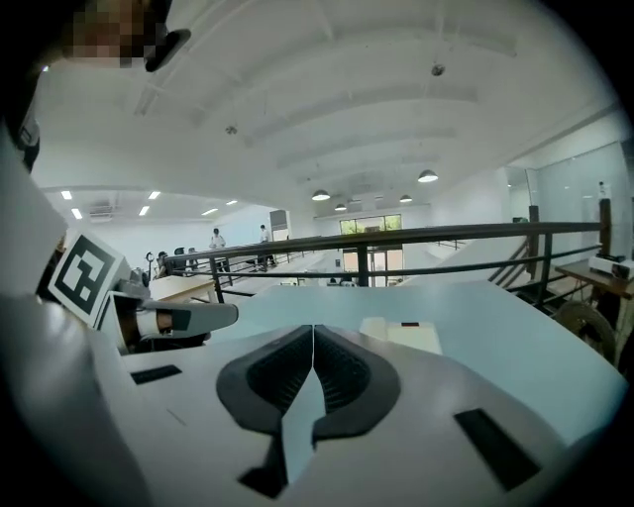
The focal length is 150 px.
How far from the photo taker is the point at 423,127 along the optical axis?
2.78m

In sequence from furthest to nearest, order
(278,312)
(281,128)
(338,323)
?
(281,128)
(278,312)
(338,323)

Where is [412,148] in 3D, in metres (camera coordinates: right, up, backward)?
(3.057, 3.287, -3.751)

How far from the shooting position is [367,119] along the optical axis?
9.387 ft

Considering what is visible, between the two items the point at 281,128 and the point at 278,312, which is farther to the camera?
the point at 281,128

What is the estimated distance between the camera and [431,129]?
2.78 meters

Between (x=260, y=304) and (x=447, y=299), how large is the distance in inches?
32.60

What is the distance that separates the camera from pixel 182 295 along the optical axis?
87.8 cm

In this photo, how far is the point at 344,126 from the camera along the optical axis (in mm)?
3151

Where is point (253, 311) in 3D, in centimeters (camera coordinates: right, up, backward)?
(-28.3, -27.0, -60.6)

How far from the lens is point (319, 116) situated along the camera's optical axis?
2795 mm

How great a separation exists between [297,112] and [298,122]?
307 mm

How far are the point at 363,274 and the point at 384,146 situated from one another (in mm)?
4916

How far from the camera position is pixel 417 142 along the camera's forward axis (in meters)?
3.42

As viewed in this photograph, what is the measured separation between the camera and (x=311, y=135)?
11.314 ft

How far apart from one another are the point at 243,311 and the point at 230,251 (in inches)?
31.10

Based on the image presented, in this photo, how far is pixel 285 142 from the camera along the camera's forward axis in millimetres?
3598

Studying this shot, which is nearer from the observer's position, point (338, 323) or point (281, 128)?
point (338, 323)

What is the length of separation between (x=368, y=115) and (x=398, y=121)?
0.84 m

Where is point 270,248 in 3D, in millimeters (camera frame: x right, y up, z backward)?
(-327, 18, -1033)

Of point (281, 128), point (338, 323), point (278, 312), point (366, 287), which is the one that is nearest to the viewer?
point (338, 323)

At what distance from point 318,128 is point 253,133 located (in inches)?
65.42
